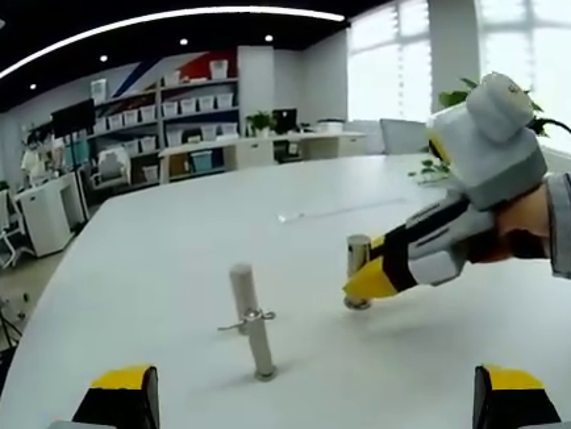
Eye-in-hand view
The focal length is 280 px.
the surface at (346,94) vs the surface at (394,38) closest = The surface at (394,38).
sensor-to-surface at (324,374) distance = 19 centimetres.
closer to camera (the surface at (415,217) vs the surface at (133,151)) = The surface at (415,217).
range to the surface at (379,195) = 64 centimetres.
the surface at (307,403) z-depth = 16 centimetres.
distance the surface at (415,217) to the surface at (324,374) = 15 centimetres.
spatial distance the surface at (394,38) to the surface at (379,195) = 365 centimetres.
d(the surface at (346,94), the surface at (133,151)) = 389 centimetres.
